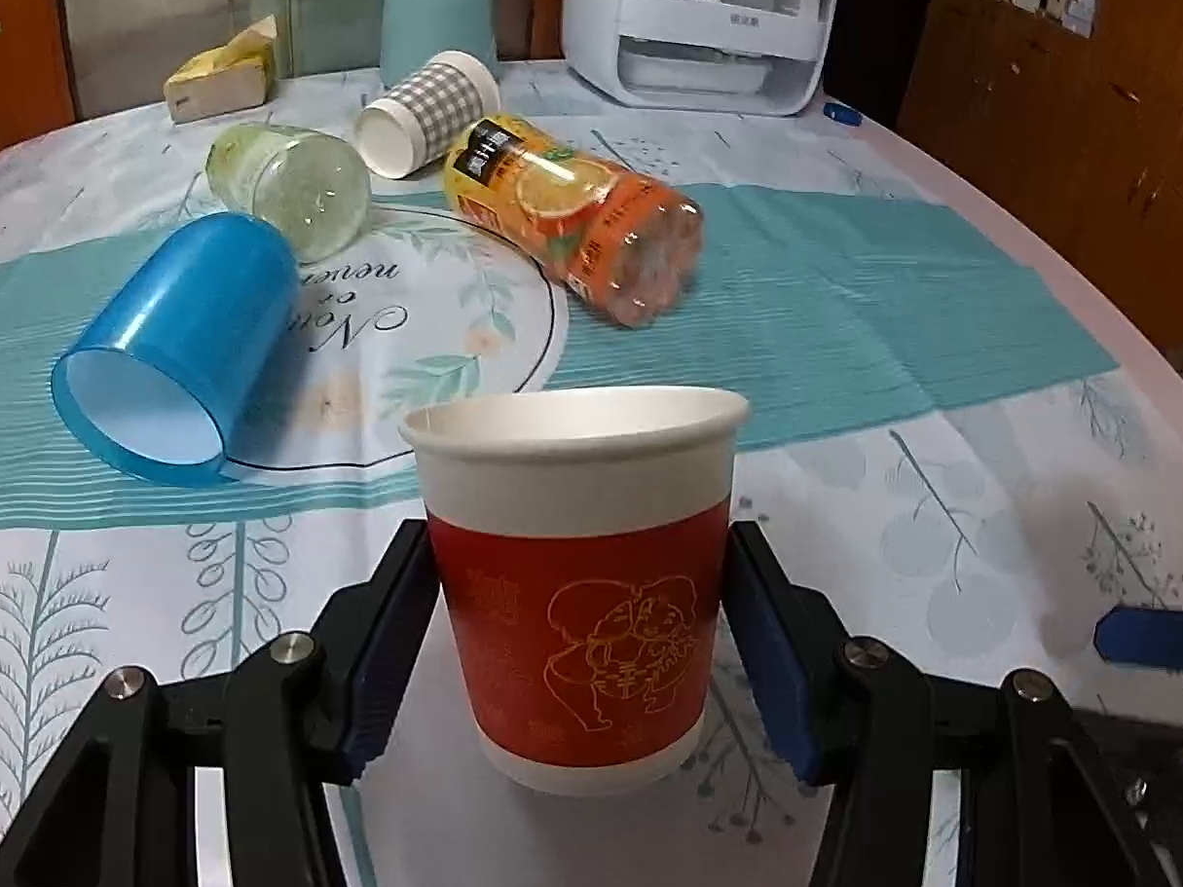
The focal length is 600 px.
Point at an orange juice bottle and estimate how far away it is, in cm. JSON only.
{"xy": [609, 230], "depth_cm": 22.8}
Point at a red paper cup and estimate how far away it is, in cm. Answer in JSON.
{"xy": [576, 511], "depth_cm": 8.6}
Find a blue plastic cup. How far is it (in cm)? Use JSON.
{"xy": [155, 384], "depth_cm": 14.9}
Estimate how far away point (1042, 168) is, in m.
1.29
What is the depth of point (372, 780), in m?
0.12
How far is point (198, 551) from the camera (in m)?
0.16
